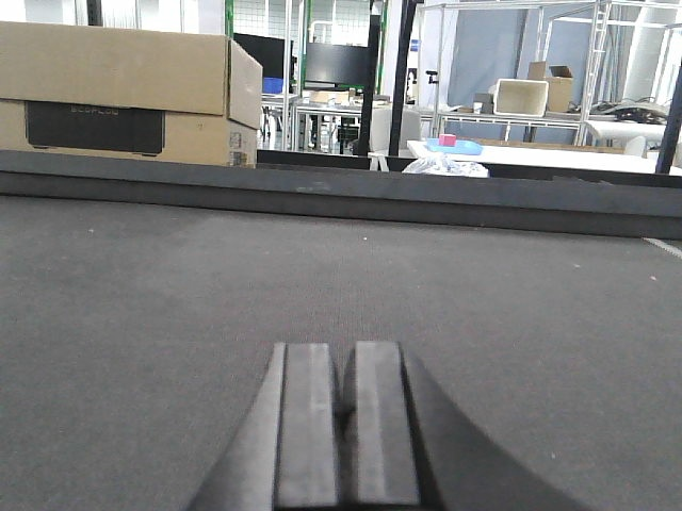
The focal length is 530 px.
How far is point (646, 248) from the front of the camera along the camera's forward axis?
0.840 metres

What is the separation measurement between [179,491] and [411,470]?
10.89 inches

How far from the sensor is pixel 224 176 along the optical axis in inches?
35.23

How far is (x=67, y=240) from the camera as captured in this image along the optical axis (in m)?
0.718

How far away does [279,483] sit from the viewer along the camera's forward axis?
77mm

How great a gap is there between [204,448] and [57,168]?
0.730m

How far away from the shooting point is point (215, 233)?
31.01 inches

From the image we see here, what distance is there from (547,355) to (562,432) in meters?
0.117

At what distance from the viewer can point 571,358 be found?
490 millimetres

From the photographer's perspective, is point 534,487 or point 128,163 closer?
point 534,487

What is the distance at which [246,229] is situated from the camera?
81.3cm

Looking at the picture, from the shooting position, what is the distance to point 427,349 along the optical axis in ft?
1.604

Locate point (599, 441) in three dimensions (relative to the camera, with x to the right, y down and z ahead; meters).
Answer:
(0.185, 0.145, 0.378)

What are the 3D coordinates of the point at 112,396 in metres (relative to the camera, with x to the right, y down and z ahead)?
(-0.169, 0.118, 0.394)

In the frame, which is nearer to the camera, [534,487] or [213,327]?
[534,487]

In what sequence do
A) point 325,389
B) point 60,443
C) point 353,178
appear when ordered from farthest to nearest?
point 353,178 > point 60,443 > point 325,389

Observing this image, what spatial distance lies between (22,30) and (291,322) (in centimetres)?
73.2

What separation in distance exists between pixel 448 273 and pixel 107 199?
0.610m

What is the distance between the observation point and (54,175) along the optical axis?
911 mm

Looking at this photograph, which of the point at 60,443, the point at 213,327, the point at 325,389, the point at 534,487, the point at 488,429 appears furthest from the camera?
the point at 213,327

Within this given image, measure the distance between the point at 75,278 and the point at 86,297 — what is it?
0.060 metres

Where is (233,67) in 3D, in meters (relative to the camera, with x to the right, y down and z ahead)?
(-0.182, -0.295, 0.907)
